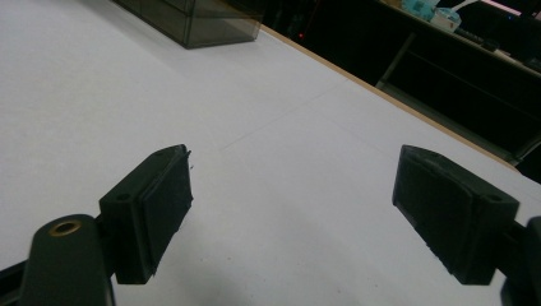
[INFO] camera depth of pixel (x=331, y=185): 8 in
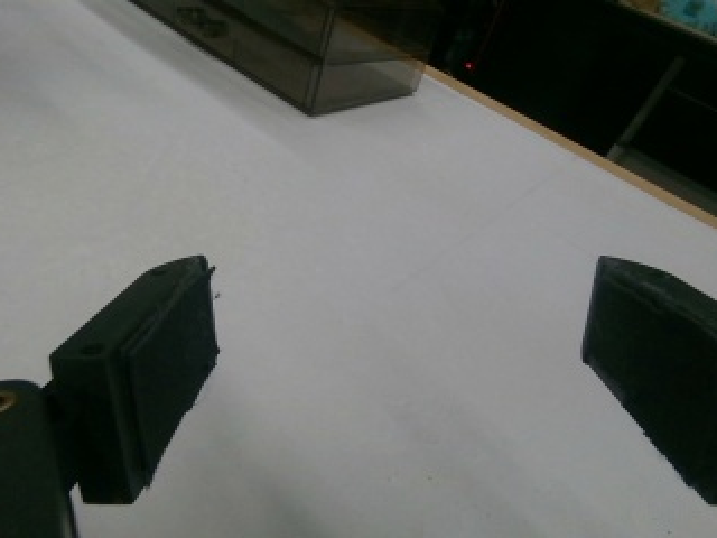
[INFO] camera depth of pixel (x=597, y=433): 7 in
